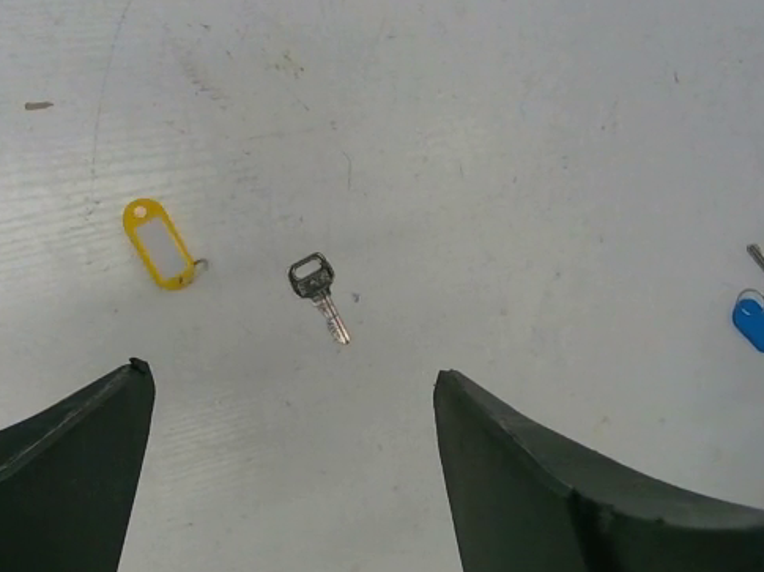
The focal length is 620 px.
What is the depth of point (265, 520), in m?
0.34
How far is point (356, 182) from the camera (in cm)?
33.7
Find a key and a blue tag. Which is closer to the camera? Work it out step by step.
Key: at (311, 287), depth ≈ 33.4 cm
Blue tag: at (752, 322), depth ≈ 42.0 cm
Compare the depths: 33.4 < 42.0
Closer: key
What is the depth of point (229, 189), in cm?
31.8
